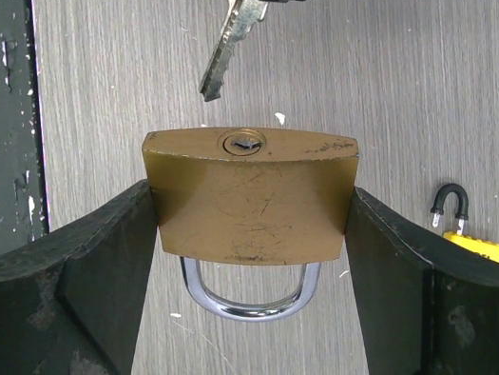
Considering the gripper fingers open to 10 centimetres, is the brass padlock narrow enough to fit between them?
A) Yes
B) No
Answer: A)
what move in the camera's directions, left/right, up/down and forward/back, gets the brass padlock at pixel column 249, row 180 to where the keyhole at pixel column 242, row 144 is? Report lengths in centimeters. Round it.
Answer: 0 centimetres to the left, 1 centimetre up and 0 centimetres forward
